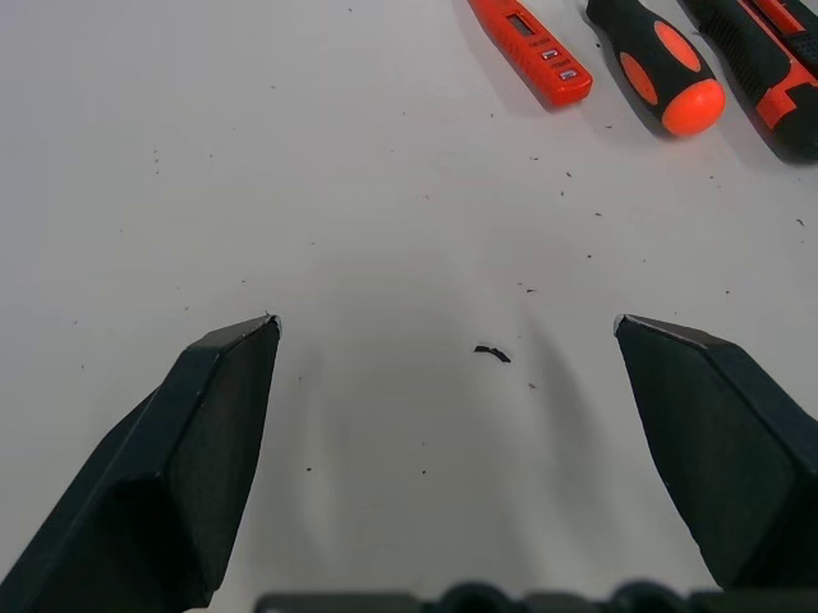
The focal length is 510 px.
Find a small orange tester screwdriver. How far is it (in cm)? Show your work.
Position in the image: (529, 45)
Opposite edges: (514, 62), (546, 29)
Size in pixels = √((546 - 514)² + (62 - 29)²) = 46 px
Real size ≈ 1.9 cm
Depth = focal length · real size / size in pixels = 510 · 1.9 / 46 = 21.1 cm
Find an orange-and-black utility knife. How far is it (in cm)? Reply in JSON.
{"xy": [768, 64], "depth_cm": 19.0}
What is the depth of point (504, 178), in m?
0.185
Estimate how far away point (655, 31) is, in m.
0.191
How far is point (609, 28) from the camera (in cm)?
20.9
